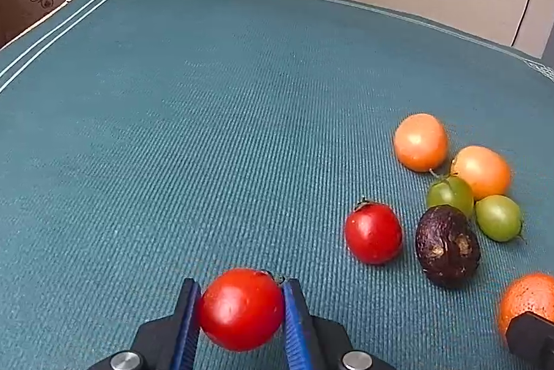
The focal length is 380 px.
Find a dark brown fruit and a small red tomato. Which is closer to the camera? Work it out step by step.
Dark brown fruit: at (447, 247), depth ≈ 15.9 cm
Small red tomato: at (240, 313), depth ≈ 11.0 cm
Compare the depths: 11.0 < 15.9
Closer to the camera: small red tomato
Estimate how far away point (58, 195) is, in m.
0.187
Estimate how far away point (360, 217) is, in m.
0.170
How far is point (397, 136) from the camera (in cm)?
22.7
